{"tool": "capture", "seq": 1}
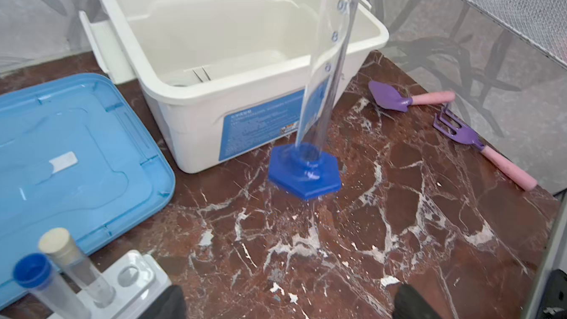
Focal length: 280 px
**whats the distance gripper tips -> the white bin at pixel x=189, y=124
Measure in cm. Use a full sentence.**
The straight-line distance between the gripper tips and the white bin at pixel x=189, y=124 is 23.5 centimetres.

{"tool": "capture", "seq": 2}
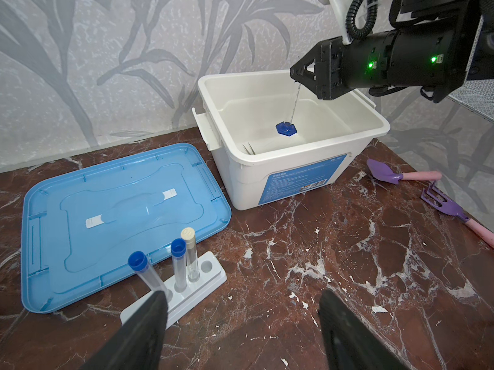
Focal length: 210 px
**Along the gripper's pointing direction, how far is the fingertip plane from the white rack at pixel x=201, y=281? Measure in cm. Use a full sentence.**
The gripper's remaining advance to be level with the white rack at pixel x=201, y=281 is 15.4 centimetres.

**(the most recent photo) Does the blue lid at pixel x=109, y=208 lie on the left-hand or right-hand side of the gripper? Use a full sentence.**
With respect to the fingers, the blue lid at pixel x=109, y=208 is located on the left.

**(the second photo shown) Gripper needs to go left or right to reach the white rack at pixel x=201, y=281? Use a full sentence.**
The white rack at pixel x=201, y=281 is positioned to the gripper's left.

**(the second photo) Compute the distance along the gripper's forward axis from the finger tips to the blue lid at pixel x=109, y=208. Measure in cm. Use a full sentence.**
Only counting the approach direction, the blue lid at pixel x=109, y=208 is forward of the fingertip plane by 28.4 centimetres.

